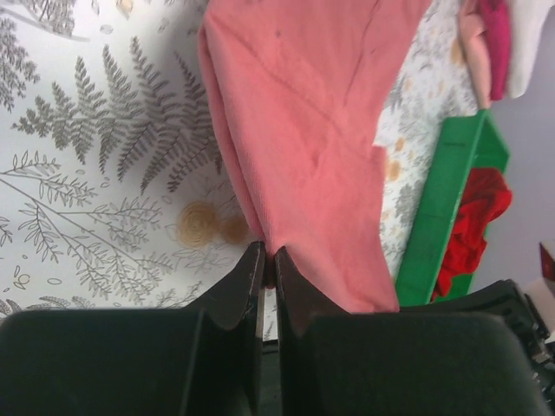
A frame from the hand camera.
### How much distance separates the camera from the surface at (x=385, y=121) in meters?
0.446 m

### Does the surface at (x=28, y=55) or the surface at (x=550, y=194) sit farther from the camera?
the surface at (x=550, y=194)

### need distance the surface at (x=28, y=55) to the surface at (x=14, y=222)
(Unit: meters)
0.092 m

### hey which is further back, the surface at (x=43, y=80) or the surface at (x=64, y=297)
the surface at (x=64, y=297)

### Please report the distance between the lens and the surface at (x=14, y=222). (Unit: meters)
0.192 m

### Judge whether the surface at (x=483, y=269) lies more than 0.4 m away from the camera. Reply YES or NO.
YES

### How distant is the surface at (x=43, y=80) from the surface at (x=483, y=269) in meters?
0.807 m

